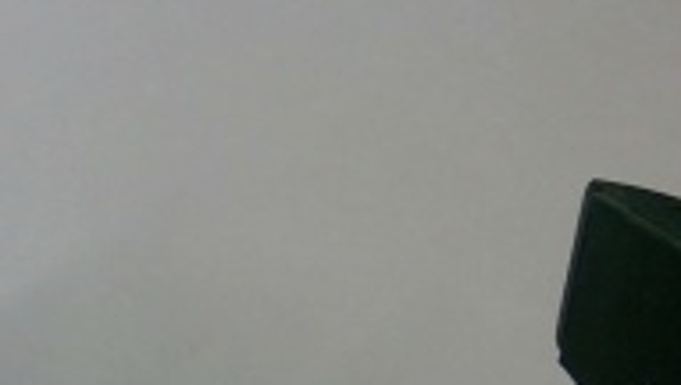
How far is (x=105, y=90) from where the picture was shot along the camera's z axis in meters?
0.209

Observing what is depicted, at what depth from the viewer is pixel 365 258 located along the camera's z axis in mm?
184

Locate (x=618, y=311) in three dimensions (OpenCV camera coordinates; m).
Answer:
(0.032, 0.014, 0.097)

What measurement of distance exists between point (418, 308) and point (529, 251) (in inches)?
1.53

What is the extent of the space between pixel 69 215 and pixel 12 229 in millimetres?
13

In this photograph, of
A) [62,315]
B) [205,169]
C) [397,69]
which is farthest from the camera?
[397,69]

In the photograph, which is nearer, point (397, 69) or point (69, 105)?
point (69, 105)

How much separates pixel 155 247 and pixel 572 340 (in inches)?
3.82

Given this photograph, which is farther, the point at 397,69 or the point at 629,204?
the point at 397,69

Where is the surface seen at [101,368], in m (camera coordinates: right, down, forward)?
(-0.046, 0.034, 0.143)

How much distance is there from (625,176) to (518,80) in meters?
0.048

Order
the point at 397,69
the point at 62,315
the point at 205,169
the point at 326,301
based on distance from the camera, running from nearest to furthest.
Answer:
the point at 62,315 → the point at 326,301 → the point at 205,169 → the point at 397,69

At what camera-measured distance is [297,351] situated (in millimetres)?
158

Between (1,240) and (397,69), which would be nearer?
(1,240)

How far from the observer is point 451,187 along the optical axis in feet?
0.697

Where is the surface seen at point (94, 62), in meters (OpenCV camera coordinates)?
(-0.071, -0.038, 0.218)

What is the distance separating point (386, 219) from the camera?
0.197 meters

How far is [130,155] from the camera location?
0.628ft

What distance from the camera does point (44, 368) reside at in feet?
0.459

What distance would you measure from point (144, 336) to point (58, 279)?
23 millimetres

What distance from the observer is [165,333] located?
15.3cm

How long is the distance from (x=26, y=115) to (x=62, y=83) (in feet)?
0.057

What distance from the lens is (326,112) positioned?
22.5cm
